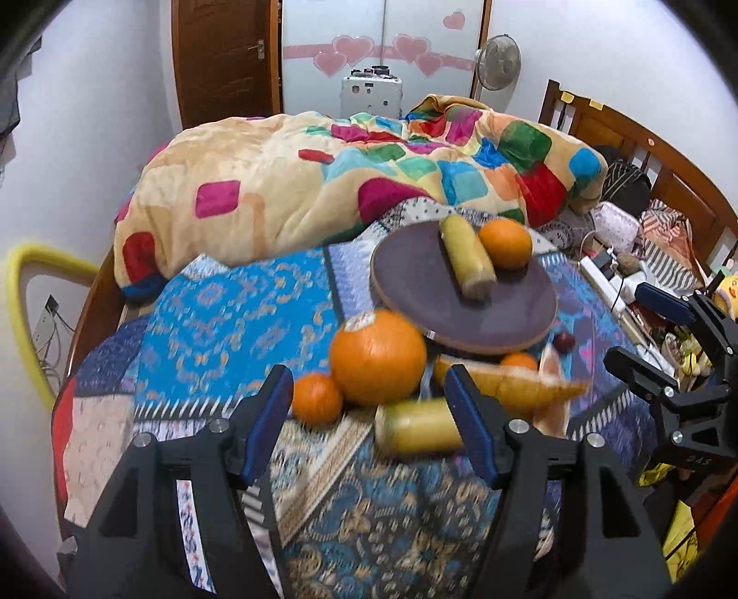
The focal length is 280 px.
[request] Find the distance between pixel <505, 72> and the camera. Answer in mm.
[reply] Approx. 1192 millimetres
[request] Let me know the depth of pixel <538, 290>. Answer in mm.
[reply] Approx. 265 millimetres
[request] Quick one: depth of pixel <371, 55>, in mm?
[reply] Approx. 1408 millimetres
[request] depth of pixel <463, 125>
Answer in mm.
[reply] Approx. 767 millimetres
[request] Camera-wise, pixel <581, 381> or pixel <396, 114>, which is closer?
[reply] Pixel <581, 381>
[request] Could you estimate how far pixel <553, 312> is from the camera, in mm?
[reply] Approx. 233 millimetres
